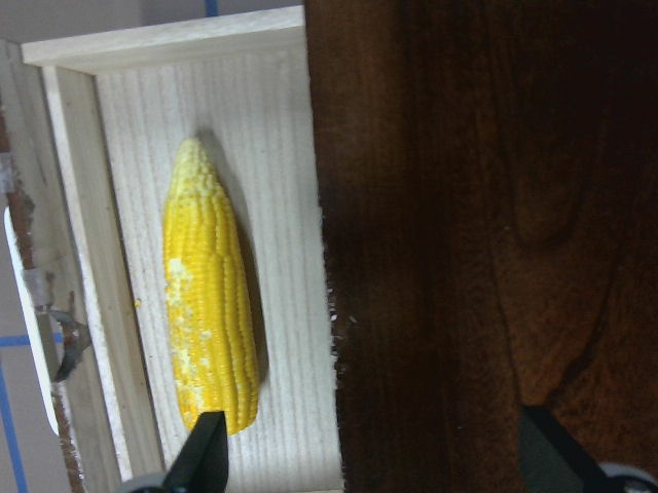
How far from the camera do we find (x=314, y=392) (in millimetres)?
343

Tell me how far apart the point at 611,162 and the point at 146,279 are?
28.6cm

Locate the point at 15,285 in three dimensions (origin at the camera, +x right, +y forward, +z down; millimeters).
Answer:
(-295, 444, 34)

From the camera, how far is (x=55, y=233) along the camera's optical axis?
0.273 m

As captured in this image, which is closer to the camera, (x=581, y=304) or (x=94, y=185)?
(x=581, y=304)

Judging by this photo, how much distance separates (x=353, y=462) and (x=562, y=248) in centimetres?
14.9

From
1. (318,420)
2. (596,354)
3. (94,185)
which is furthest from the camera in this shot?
(318,420)

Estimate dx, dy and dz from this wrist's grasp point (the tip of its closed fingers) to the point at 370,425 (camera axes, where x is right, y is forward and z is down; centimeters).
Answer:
(0.7, 8.1, 3.2)

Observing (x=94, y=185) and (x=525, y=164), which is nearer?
(x=525, y=164)

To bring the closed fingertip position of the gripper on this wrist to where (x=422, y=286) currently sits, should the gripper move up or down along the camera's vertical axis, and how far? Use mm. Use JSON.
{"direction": "up", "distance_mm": 39}

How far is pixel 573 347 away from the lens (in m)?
0.237

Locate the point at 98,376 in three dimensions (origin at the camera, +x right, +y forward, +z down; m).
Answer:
(-0.149, 0.304, 0.082)

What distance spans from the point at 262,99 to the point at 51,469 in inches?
17.13

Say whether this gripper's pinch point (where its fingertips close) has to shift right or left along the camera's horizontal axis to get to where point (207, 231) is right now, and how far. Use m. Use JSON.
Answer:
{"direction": "left", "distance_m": 0.085}

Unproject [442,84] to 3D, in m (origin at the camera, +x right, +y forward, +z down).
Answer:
(0.050, 0.213, -0.073)

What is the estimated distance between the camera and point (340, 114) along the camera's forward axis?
215 mm

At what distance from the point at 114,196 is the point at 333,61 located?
19.1 cm

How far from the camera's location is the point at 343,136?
0.217 meters

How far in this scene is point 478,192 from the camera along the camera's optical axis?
222mm

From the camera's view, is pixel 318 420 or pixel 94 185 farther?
pixel 318 420

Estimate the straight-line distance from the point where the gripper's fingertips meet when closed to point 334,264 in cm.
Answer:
8.4

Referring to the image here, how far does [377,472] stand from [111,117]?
0.269m

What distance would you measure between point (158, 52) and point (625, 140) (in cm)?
24.8

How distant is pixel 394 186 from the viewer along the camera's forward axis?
0.724 feet

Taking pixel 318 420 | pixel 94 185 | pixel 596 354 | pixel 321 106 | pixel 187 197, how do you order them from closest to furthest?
pixel 321 106 → pixel 596 354 → pixel 187 197 → pixel 94 185 → pixel 318 420

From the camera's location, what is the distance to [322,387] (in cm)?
34.2

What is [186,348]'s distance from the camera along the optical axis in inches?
11.29
